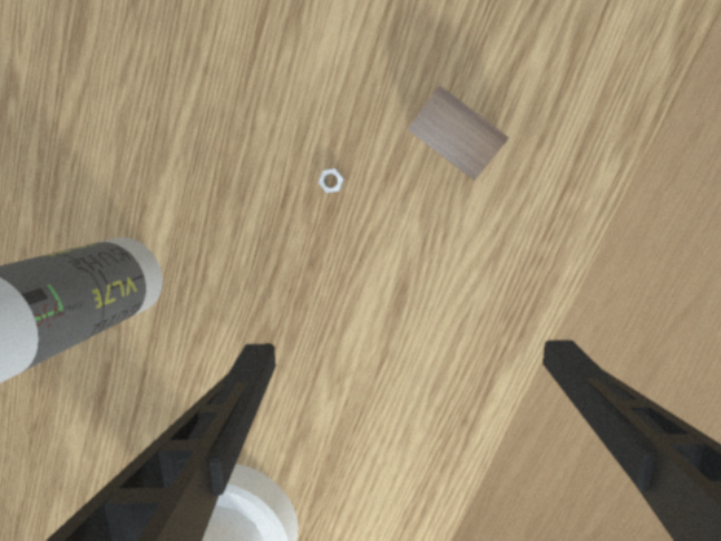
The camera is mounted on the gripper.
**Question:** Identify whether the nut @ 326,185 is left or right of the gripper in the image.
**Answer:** Left, as far as I can tell.

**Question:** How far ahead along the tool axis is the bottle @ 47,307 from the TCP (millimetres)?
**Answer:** 81 mm or so.

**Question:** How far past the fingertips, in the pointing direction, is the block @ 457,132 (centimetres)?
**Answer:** Approximately 10.1 cm.

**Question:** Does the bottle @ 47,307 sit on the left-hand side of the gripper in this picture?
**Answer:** Yes

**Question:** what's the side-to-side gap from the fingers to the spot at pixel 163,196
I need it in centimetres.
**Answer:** It comes to 14.5 cm left.

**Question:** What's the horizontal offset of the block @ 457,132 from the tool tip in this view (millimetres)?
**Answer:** Close to 32 mm right.

